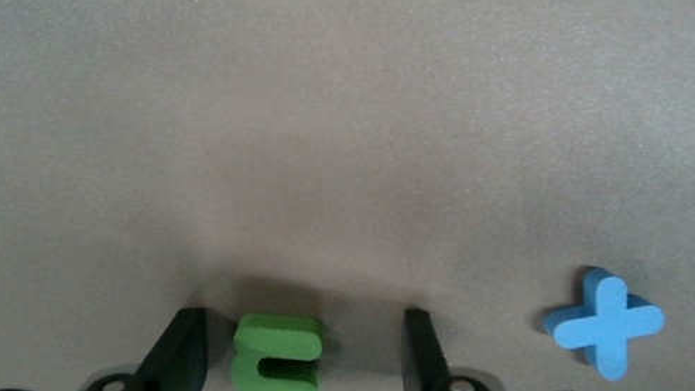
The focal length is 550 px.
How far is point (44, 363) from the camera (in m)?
0.15
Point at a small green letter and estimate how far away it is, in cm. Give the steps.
Location: (278, 347)
Opposite edges: (235, 358), (314, 363)
Size in the image = √((314 - 235)² + (363 - 358)²) = 79 px
True size ≈ 2.3 cm
Distance from the camera = focal length × true size / size in the image = 550 × 2.3 / 79 = 16.0 cm
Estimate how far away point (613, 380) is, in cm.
14.9
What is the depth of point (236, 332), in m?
0.15
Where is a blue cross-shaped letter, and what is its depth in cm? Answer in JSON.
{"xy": [613, 316], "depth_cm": 14.6}
